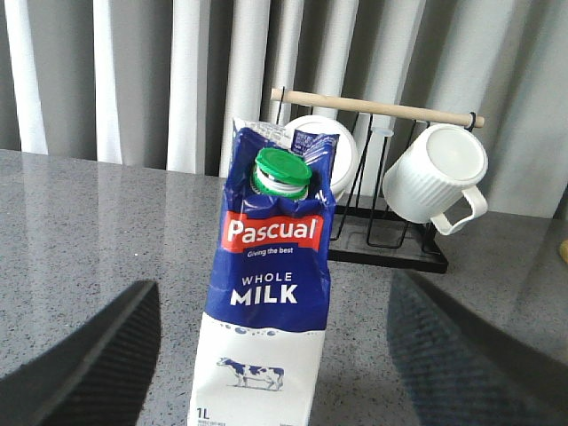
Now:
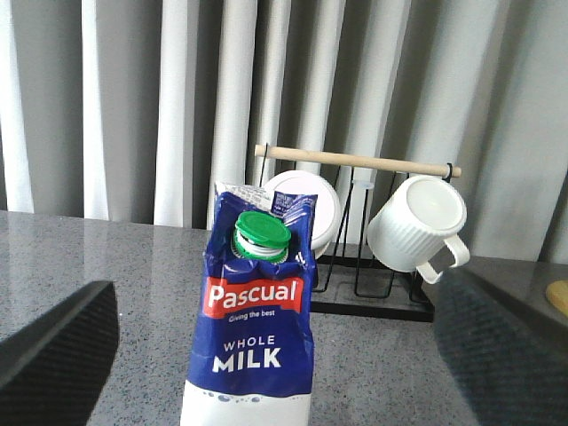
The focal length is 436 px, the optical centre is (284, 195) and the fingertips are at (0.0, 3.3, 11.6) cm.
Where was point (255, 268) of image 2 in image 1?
[274, 205]
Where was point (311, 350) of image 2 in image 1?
[327, 288]
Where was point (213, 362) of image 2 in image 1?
[231, 295]
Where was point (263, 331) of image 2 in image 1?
[280, 268]
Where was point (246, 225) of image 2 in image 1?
[266, 161]
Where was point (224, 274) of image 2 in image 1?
[243, 209]
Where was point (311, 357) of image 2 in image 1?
[327, 295]
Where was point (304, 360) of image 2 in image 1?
[321, 298]
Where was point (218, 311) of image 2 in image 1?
[237, 246]
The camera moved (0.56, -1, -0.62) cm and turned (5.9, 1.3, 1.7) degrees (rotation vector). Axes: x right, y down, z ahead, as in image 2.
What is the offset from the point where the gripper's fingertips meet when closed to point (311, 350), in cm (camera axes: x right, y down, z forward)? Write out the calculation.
Same point in image 1: (327, 288)
Lens distortion: small
Corrected for the turn = (327, 288) rotated by (-5.9, -1.3, -1.7) degrees = (322, 335)
Parallax in y = 335 − 350 = -15 px
Pixels from centre = 335 − 195 = 140 px
Depth = (focal length × move down − pixels from centre × move ahead) / parallax = (436 × (-1) − 140 × (-0.62)) / (-15) = (-436 − (-86.8)) / (-15) = -349.2 / (-15) = 23.3 cm
Right of the camera = (x − centre x) × depth / focal length = (311 − 284) × 23.3 / 436 = 1.4 cm
Down from the camera = (y − centre y) × depth / focal length = (350 − 195) × 23.3 / 436 = 8.3 cm
Offset = (right, down, depth) − fingertips = (1.4, 8.3, 23.3) − (0.0, 3.3, 11.6) = (1.4, 5.0, 11.7) cm
Between the fingers? no
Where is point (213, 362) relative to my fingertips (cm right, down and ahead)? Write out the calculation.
Same point in image 1: (231, 295)
Lens distortion: small
Corrected for the turn = (231, 295) rotated by (-5.9, -1.3, -1.7) degrees = (223, 346)
Parallax in y = 346 − 362 = -16 px
Pixels from centre = 346 − 195 = 151 px
Depth = (focal length × move down − pixels from centre × move ahead) / parallax = (436 × (-1) − 151 × (-0.62)) / (-16) = (-436 − (-93.62)) / (-16) = -342.38 / (-16) = 21.4 cm
Right of the camera = (x − centre x) × depth / focal length = (213 − 284) × 21.4 / 436 = -3.5 cm
Down from the camera = (y − centre y) × depth / focal length = (362 − 195) × 21.4 / 436 = 8.2 cm
Offset = (right, down, depth) − fingertips = (-3.5, 8.2, 21.4) − (0.0, 3.3, 11.6) = (-3.5, 4.9, 9.8) cm
Between the fingers? no
